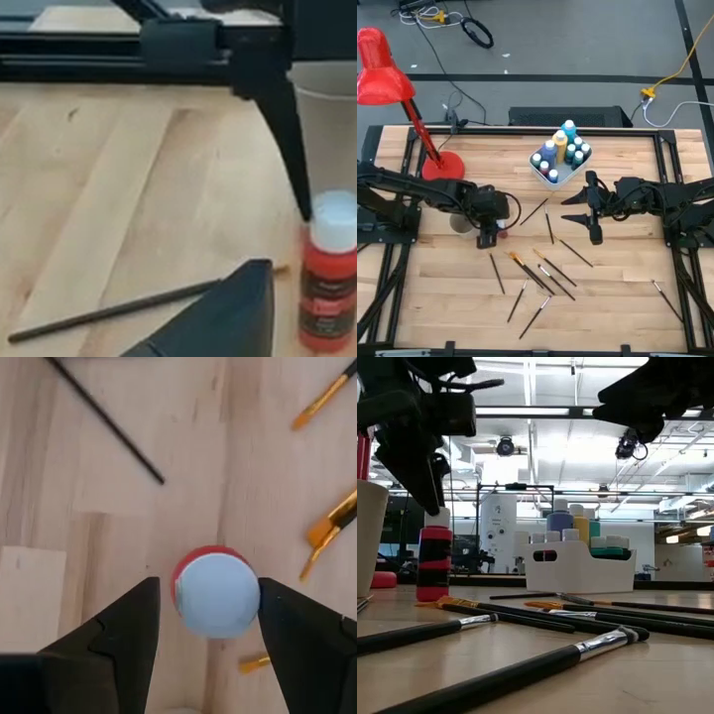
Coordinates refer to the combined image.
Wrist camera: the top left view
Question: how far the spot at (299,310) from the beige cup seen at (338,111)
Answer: 0.125m

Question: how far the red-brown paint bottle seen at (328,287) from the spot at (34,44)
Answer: 0.464m

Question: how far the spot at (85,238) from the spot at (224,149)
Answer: 0.139m

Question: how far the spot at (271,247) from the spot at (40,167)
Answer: 0.209m

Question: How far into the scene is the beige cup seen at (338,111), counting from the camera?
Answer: 0.352m

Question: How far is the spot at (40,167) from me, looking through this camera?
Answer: 0.544m

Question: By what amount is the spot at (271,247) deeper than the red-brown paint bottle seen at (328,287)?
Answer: 0.111m

